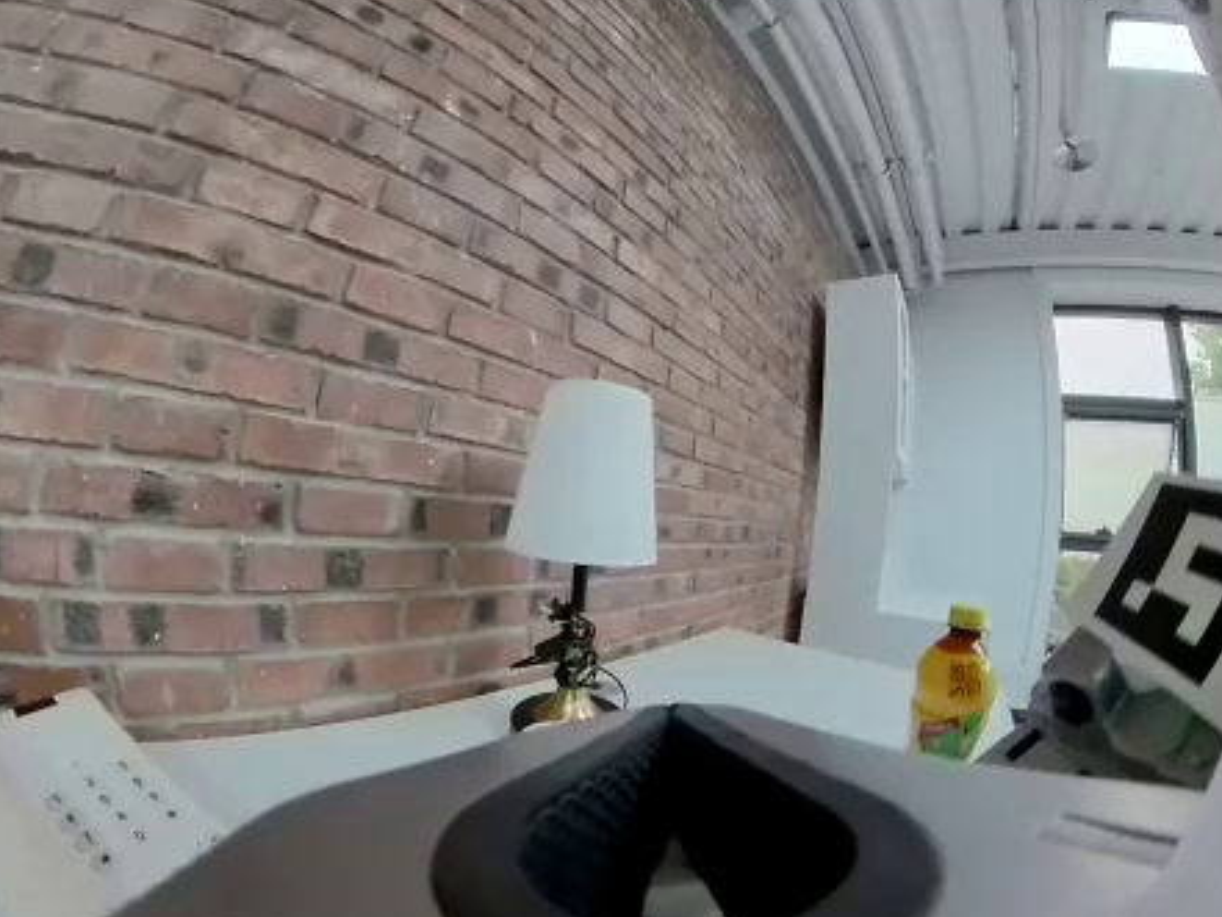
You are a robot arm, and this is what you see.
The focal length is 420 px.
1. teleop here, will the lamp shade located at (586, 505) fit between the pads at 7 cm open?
Nope
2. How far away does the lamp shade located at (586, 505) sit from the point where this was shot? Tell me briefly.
The z-distance from the camera to the lamp shade located at (586, 505) is 38 cm.
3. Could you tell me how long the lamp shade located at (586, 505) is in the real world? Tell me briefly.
The maximum extent of the lamp shade located at (586, 505) is roughly 17 cm.
